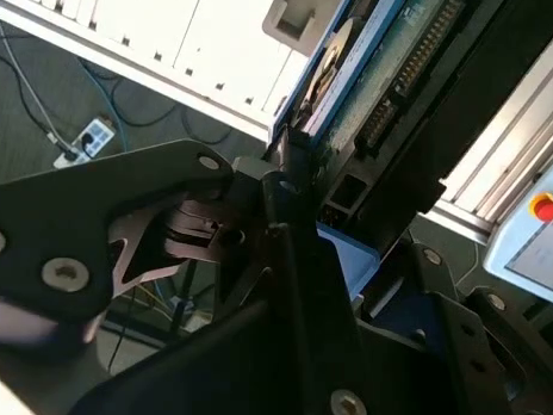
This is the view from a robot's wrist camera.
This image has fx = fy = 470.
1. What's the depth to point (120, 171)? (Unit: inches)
3.9 inches.
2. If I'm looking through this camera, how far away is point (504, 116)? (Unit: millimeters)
593 millimeters.
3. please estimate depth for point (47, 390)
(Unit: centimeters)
6.6 centimeters.
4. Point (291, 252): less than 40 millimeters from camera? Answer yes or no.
No.
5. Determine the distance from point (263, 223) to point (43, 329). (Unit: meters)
0.056 meters.
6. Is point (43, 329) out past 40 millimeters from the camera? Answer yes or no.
Yes.
